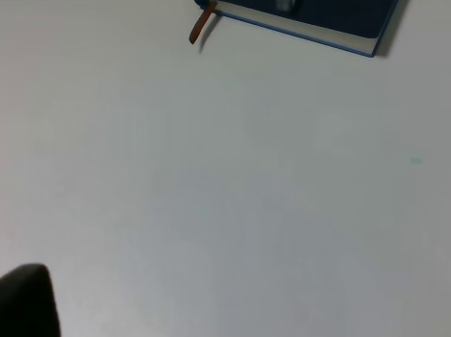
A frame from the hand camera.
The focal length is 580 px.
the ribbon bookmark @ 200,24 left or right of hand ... left
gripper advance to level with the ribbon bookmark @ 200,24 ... 36.5 cm
